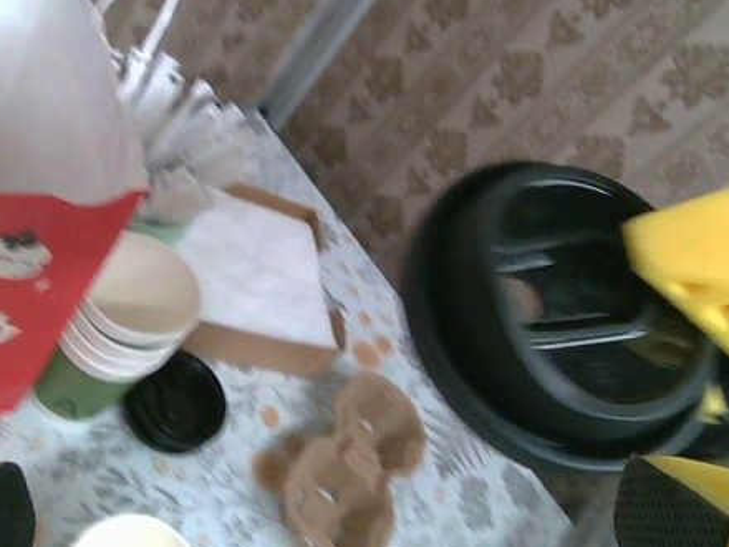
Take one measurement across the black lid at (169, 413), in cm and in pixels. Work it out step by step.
Actual size ≈ 8.8 cm
Opposite edges: (139, 439), (215, 377)
Size in the image = √((215 − 139)² + (439 − 377)²) = 98 px
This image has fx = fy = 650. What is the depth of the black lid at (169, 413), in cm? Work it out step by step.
Distance from the camera = focal length × actual size / size in the image = 650 × 8.8 / 98 = 58.4 cm
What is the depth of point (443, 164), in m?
0.884
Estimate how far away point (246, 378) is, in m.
0.644
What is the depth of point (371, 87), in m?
0.933
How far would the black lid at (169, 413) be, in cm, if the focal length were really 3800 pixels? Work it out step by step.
Distance from the camera = focal length × actual size / size in the image = 3800 × 8.8 / 98 = 341.2 cm
